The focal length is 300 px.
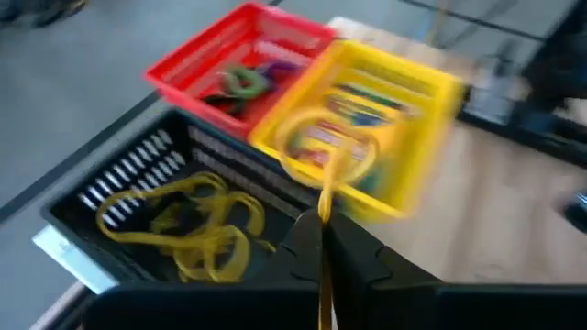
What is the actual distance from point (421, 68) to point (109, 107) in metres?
1.856

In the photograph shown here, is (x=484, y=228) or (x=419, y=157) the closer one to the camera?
(x=419, y=157)

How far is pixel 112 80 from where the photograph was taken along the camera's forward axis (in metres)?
1.810

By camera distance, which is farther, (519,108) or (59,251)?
(519,108)

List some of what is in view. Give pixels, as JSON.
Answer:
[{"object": "thin yellow rubber band", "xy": [323, 165]}]

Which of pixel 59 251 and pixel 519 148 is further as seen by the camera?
pixel 519 148

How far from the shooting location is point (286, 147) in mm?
222

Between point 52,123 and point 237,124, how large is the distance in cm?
190.7

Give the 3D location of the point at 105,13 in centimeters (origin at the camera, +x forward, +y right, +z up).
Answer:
(222.6, -144.7, 117.2)

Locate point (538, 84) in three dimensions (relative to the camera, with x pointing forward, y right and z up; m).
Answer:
(0.395, 0.326, 0.112)

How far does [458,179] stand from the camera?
1.387 feet

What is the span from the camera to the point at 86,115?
1641mm

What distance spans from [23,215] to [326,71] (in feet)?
5.362

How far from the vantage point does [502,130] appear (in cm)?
45.8

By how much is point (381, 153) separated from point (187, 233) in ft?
0.534

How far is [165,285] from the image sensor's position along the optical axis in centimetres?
3.5

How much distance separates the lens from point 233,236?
0.732ft

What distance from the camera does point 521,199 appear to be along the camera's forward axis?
15.99 inches
